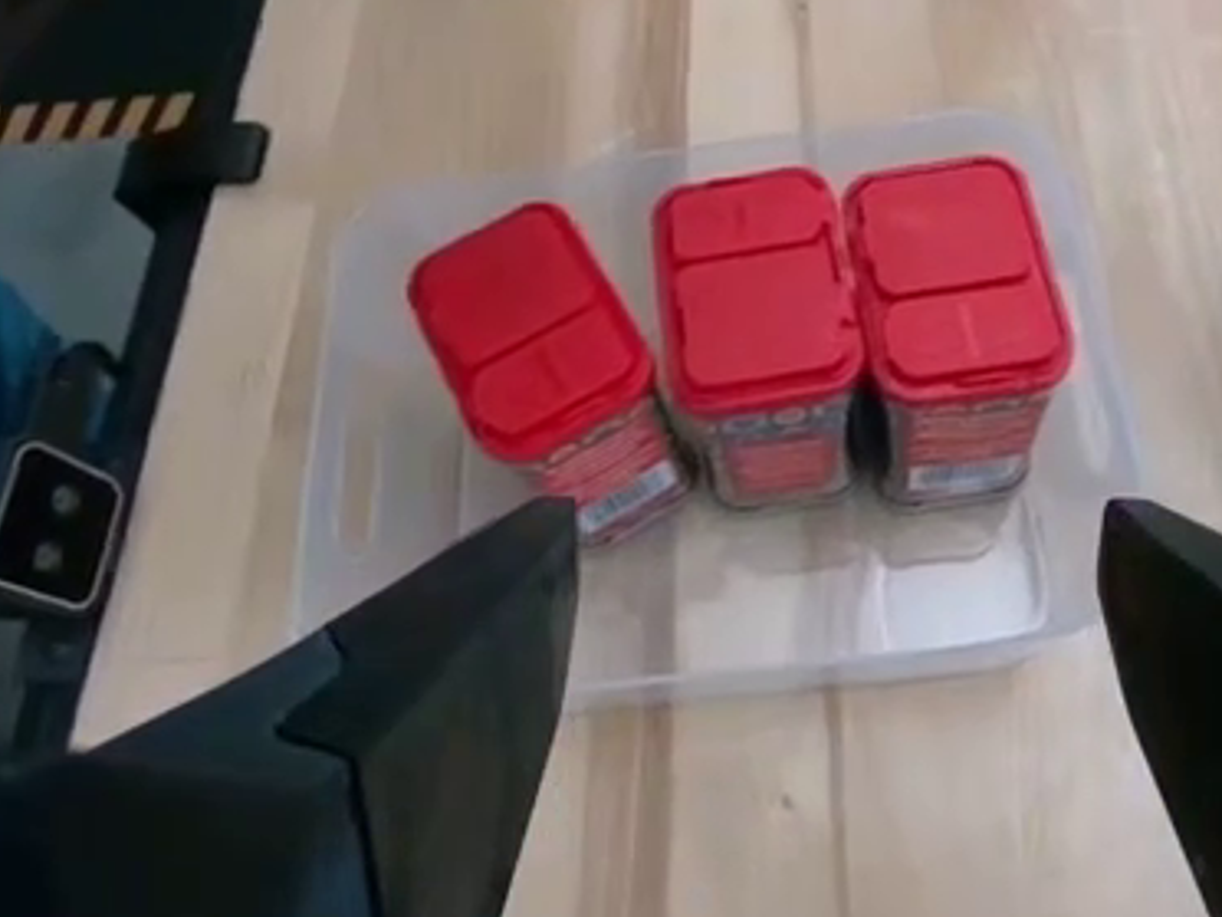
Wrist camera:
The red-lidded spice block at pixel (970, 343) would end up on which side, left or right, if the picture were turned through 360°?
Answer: right
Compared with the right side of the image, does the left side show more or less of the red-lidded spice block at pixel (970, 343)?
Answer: less
